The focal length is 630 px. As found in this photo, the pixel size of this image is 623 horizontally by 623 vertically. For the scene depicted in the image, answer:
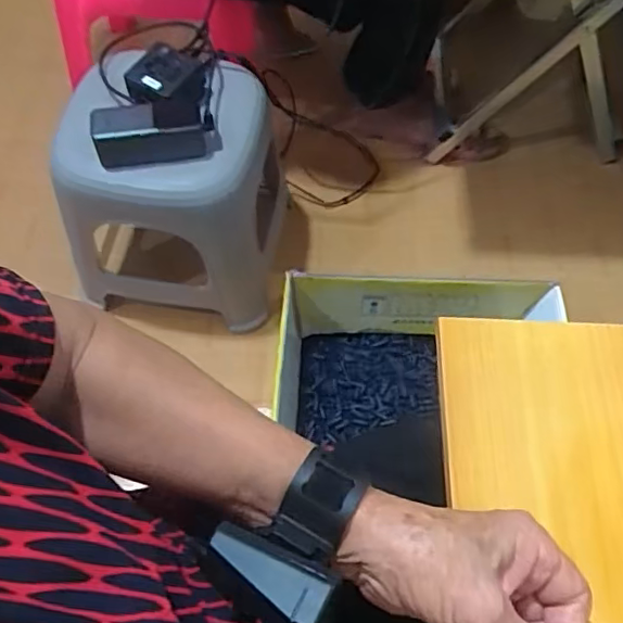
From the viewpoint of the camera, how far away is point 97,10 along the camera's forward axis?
1012 millimetres

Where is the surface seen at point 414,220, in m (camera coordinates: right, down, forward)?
(0.191, -0.169, 1.168)

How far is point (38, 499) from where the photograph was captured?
287 mm

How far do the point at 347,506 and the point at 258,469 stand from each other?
0.052 m

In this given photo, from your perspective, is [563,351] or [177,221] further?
[177,221]

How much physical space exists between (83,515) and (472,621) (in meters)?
0.191

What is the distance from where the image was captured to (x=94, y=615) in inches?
10.89

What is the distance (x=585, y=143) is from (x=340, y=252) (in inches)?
21.40

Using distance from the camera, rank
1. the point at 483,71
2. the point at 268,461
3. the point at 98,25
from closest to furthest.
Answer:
1. the point at 268,461
2. the point at 98,25
3. the point at 483,71

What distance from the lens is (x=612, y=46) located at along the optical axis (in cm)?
101.2

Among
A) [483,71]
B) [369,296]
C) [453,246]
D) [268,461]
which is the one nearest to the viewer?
[268,461]

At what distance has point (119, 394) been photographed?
1.152ft

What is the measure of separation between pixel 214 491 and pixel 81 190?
58.3 cm

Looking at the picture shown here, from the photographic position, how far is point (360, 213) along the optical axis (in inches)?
46.47

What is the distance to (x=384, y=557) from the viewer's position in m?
0.308

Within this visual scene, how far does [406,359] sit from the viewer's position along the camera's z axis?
951 mm

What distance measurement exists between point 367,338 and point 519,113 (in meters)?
0.629

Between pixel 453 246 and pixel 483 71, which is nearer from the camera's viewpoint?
pixel 453 246

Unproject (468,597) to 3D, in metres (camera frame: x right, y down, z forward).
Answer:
(0.073, 0.132, 0.291)

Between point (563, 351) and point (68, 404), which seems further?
point (563, 351)

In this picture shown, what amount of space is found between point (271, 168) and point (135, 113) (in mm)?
349

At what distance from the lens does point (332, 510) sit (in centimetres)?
32.4

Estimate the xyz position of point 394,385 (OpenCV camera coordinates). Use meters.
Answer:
(0.120, 0.108, 0.910)
